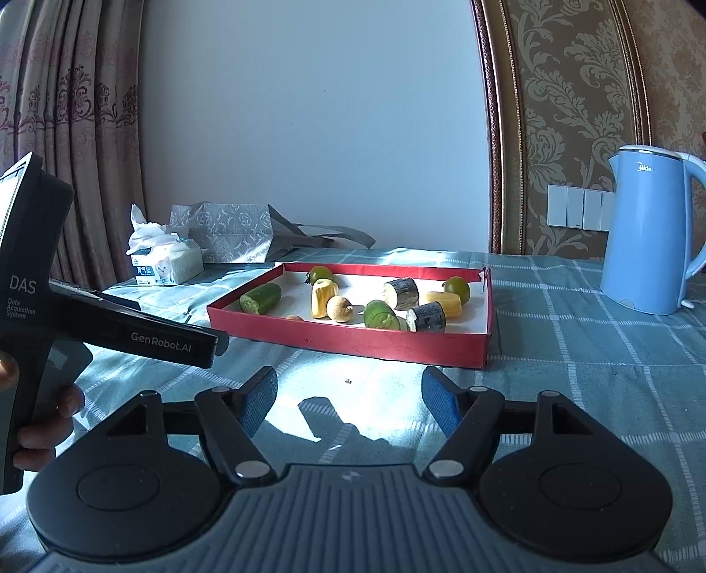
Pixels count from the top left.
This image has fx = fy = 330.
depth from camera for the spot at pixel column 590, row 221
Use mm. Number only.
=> 566
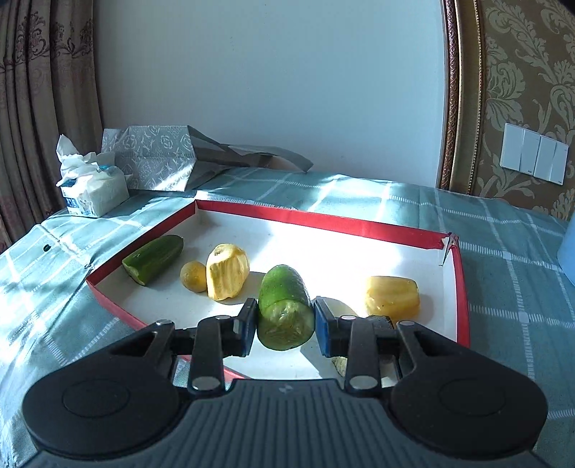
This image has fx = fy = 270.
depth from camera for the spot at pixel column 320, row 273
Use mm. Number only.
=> 246
